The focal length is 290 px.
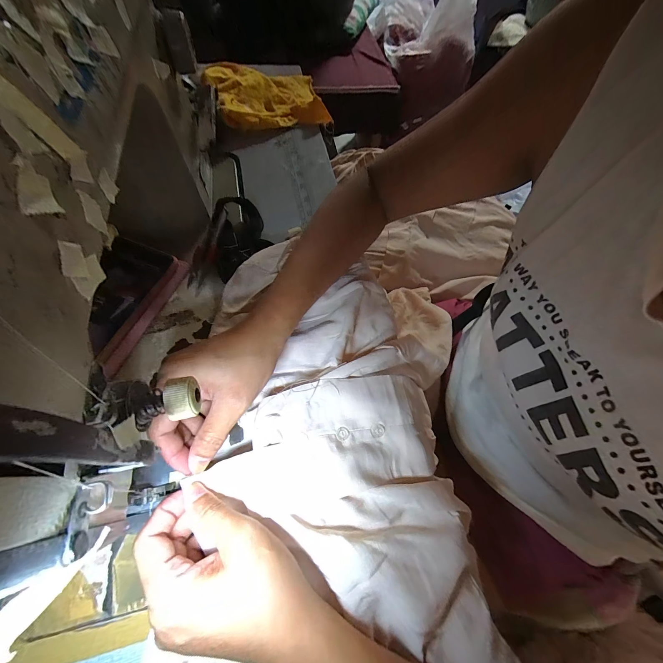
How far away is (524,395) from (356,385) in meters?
0.143

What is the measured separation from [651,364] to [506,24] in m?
2.095

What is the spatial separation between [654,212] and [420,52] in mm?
1378

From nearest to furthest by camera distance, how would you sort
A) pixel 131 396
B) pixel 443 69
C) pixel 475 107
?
pixel 131 396, pixel 475 107, pixel 443 69

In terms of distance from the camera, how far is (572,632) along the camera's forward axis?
33.6 cm

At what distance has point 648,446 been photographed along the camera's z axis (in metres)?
0.163

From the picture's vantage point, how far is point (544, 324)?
0.225 m

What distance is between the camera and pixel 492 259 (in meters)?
0.553

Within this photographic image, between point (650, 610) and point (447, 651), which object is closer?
point (447, 651)

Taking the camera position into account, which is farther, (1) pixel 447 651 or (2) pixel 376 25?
(2) pixel 376 25

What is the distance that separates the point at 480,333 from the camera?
36.8cm

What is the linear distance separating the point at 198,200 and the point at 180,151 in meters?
0.055

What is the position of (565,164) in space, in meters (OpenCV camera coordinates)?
(0.139, -0.100, 0.171)

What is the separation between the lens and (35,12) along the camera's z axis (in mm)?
114

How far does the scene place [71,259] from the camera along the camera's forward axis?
105mm

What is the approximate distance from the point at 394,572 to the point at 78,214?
255mm

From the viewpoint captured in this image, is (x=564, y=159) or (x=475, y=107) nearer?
(x=564, y=159)

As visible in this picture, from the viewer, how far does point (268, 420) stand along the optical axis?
0.704ft

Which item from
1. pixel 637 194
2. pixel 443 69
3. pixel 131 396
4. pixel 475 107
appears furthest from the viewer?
pixel 443 69

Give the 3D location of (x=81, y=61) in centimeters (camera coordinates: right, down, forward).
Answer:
(-11.6, -12.6, 13.4)

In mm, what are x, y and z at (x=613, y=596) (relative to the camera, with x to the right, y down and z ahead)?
(343, 322, 349)

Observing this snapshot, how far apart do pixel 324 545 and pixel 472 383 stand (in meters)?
0.244

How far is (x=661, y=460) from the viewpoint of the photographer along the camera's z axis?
0.514 feet
